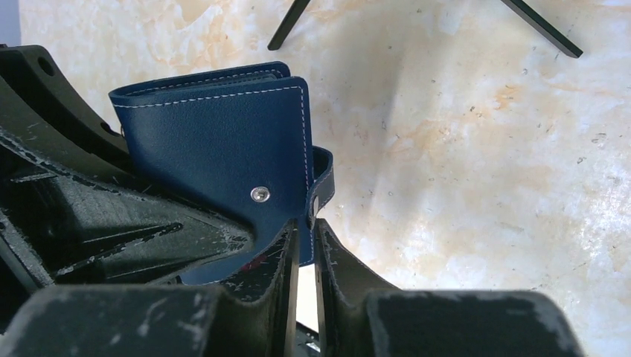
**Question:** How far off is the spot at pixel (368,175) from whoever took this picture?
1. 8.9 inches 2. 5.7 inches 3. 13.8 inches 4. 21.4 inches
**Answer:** 1. 8.9 inches

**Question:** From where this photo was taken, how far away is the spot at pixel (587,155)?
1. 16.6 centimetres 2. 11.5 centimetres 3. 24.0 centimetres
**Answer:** 1. 16.6 centimetres

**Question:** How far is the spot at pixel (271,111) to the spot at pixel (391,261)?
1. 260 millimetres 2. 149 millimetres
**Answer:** 2. 149 millimetres

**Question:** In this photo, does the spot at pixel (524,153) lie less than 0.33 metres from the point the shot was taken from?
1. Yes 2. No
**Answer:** 1. Yes

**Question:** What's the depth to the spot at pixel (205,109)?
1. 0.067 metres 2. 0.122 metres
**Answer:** 2. 0.122 metres

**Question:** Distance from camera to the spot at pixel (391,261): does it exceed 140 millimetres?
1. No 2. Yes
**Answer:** 2. Yes

